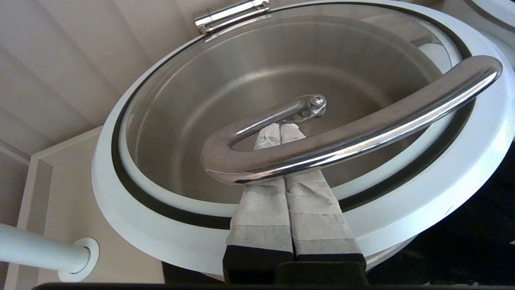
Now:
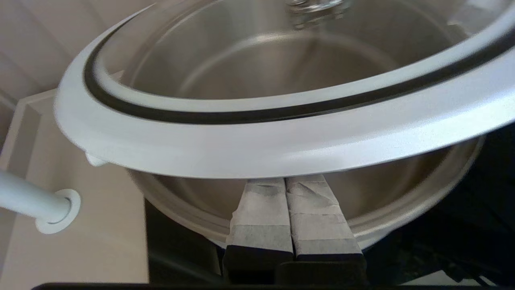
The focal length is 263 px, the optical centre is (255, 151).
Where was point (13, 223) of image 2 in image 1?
[37, 277]
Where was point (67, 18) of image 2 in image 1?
[72, 78]
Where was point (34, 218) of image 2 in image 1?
[57, 270]
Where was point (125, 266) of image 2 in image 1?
out of view
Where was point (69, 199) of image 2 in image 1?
[88, 248]
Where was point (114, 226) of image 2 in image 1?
[132, 270]
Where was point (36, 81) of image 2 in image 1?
[46, 136]
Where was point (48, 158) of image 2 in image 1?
[63, 209]
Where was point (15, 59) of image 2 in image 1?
[26, 119]
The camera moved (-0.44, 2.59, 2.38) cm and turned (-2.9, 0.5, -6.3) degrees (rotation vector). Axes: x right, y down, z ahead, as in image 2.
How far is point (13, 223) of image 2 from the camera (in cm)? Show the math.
In image 1: (37, 277)
Lens distortion: small
With the camera's turn undone = (37, 277) rotated by (2.9, -0.5, 6.3) degrees = (26, 238)
Disparity in y = 238 - 223 = 15 px
Pixels from centre = 238 - 151 = 87 px
Depth = (focal length * move down - pixels from centre * move ahead) / disparity = (263 * 2.59 - 87 * 2.38) / 15 = (681.17 - 207.06) / 15 = 474.11 / 15 = 31.6 cm
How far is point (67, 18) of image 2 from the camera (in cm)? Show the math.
In image 1: (72, 78)
Lens distortion: small
With the camera's turn undone = (72, 78) rotated by (2.9, -0.5, 6.3) degrees = (75, 43)
Disparity in y = 43 - 18 = 25 px
Pixels from centre = 43 - 151 = -108 px
Depth = (focal length * move down - pixels from centre * move ahead) / disparity = (263 * 2.59 - (-108) * 2.38) / 25 = (681.17 - (-257.04)) / 25 = 938.21 / 25 = 37.5 cm
